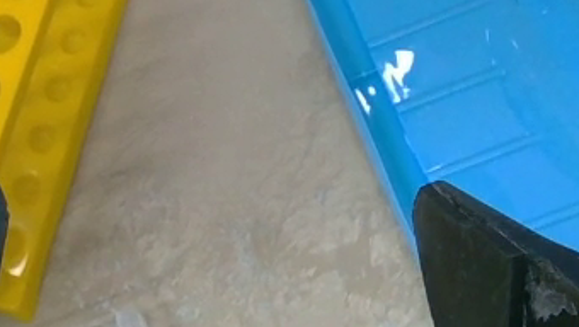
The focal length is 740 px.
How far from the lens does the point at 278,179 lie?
415mm

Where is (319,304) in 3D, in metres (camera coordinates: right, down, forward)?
(0.014, 0.073, 0.396)

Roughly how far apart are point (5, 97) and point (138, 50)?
4.59 inches

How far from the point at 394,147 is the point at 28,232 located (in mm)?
208

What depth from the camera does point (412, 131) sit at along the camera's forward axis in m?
0.41

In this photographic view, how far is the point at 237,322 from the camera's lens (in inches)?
15.61

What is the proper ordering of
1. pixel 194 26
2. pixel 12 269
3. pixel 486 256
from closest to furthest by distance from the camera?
pixel 486 256
pixel 12 269
pixel 194 26

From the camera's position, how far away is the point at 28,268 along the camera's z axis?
15.71 inches

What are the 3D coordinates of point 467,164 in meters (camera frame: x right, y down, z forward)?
(0.093, 0.000, 0.401)

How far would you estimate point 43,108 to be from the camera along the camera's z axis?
42.4 cm

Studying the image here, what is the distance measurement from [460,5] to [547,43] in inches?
2.01

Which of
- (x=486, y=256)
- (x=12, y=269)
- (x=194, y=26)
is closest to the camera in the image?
(x=486, y=256)

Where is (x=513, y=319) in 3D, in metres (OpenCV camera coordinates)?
(0.030, 0.021, 0.106)

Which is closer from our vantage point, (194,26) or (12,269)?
(12,269)

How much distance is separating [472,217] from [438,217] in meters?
0.01

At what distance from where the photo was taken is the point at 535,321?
9.9 cm

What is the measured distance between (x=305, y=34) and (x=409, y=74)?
66mm

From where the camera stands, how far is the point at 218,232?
16.16 inches

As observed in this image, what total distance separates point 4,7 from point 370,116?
203 millimetres

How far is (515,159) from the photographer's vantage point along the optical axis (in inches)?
15.71

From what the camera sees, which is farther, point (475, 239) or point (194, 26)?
point (194, 26)

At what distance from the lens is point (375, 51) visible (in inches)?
16.66

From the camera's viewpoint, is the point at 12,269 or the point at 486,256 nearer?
the point at 486,256
